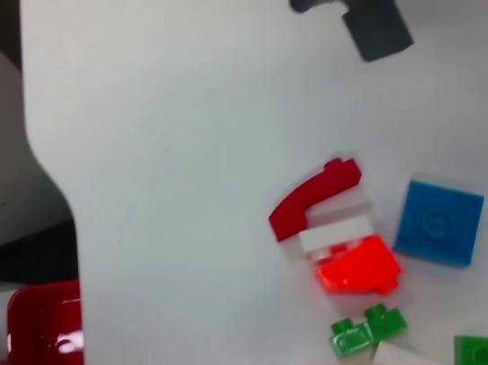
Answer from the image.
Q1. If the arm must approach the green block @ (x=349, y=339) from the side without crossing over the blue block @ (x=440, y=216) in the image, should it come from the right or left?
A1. Left.

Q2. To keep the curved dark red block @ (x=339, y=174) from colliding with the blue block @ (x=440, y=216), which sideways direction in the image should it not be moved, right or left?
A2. Right.

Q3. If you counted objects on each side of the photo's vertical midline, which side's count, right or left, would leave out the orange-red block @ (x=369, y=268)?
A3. Left.

